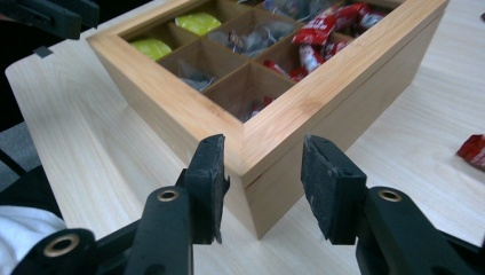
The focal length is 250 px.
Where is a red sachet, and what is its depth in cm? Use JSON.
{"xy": [470, 151], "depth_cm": 18.8}
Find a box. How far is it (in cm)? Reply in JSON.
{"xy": [328, 105], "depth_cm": 14.1}
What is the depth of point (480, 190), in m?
0.179
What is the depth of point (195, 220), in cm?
7.5
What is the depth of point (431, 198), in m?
0.180
